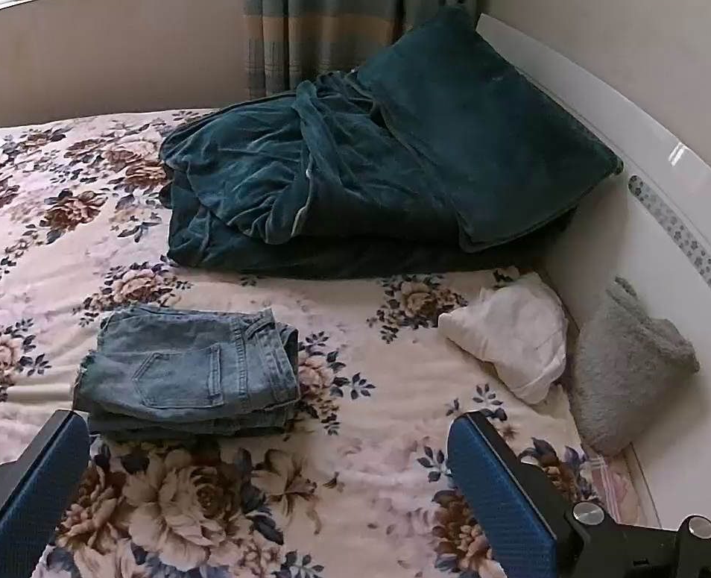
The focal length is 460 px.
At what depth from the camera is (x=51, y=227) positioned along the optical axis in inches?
37.98

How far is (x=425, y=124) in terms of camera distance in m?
1.07

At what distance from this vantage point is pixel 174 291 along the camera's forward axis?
88.3cm

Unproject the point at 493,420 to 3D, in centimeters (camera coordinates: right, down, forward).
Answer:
(25.7, 23.4, 79.3)

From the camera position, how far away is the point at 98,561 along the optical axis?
0.49 m

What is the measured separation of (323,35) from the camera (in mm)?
1512

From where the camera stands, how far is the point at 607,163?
0.89 m

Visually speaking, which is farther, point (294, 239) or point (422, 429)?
point (294, 239)

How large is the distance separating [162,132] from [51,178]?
39.1cm

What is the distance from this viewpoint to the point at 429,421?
0.77m

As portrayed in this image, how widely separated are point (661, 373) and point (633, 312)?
0.444ft

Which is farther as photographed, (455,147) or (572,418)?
(455,147)

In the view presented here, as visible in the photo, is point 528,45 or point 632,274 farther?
point 528,45

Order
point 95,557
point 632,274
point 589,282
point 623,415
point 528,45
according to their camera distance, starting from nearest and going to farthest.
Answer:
point 95,557 < point 623,415 < point 632,274 < point 589,282 < point 528,45

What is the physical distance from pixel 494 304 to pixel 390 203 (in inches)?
11.80

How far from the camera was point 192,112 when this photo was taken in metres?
1.45

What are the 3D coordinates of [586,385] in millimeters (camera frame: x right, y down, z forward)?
(471, 190, 832)

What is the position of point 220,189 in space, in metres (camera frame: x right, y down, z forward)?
(-0.308, -0.230, 1.015)

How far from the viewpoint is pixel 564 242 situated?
1.09m

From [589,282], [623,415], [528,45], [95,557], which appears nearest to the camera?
[95,557]

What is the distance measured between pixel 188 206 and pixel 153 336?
1.438ft

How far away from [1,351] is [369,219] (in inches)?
30.93

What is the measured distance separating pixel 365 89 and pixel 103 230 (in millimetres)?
787
